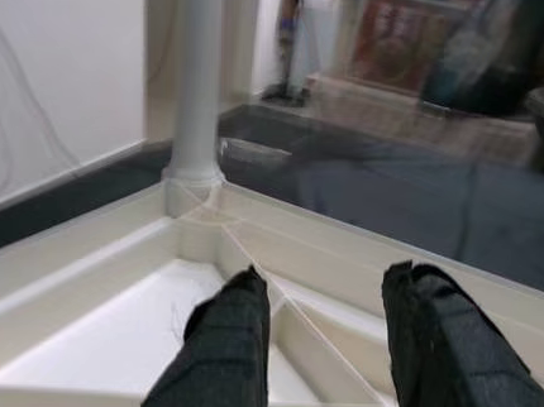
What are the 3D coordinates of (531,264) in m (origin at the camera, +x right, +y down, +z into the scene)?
(0.240, 0.057, 0.468)

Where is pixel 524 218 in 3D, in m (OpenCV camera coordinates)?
(0.280, 0.017, 0.564)

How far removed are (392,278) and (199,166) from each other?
353mm

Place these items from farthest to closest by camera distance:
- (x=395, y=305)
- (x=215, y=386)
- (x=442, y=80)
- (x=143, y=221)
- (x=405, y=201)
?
(x=442, y=80), (x=405, y=201), (x=143, y=221), (x=395, y=305), (x=215, y=386)

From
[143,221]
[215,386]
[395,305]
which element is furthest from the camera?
[143,221]

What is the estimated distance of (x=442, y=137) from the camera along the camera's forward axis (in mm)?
1069

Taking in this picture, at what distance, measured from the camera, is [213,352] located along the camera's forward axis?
0.072m

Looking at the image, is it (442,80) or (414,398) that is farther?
(442,80)

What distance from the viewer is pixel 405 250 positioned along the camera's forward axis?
0.366 metres

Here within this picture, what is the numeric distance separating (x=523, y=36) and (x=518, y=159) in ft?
0.800

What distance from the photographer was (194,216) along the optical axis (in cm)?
41.6

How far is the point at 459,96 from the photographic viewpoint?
105.5 cm

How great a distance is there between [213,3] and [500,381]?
1.244 feet

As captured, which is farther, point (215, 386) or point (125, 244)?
point (125, 244)

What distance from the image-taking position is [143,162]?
0.570 metres

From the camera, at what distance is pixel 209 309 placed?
8.4 cm

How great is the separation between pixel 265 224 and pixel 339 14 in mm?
874

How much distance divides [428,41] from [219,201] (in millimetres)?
796

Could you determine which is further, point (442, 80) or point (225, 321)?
point (442, 80)

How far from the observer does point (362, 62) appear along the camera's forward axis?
113.0 centimetres

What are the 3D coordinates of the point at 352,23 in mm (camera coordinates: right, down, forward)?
(173, -382, 1121)

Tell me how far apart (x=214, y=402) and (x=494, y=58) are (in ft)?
3.660

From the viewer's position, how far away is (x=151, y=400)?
6.6 cm
